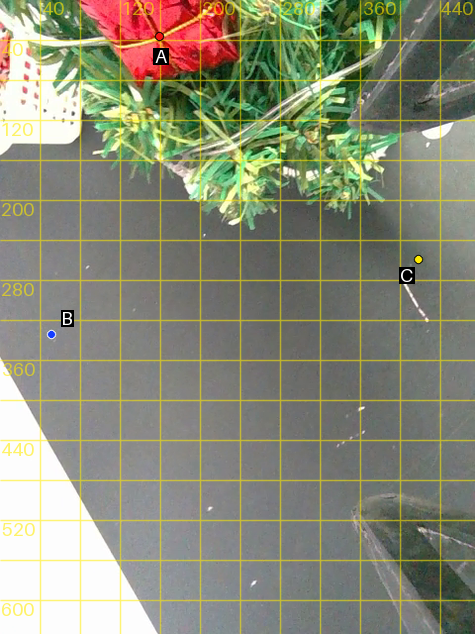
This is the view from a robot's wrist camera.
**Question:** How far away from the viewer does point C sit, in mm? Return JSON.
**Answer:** {"answer_mm": 299}

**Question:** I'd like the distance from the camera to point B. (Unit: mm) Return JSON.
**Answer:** {"answer_mm": 505}

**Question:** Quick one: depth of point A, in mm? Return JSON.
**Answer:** {"answer_mm": 105}

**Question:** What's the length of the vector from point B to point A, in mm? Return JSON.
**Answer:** {"answer_mm": 469}

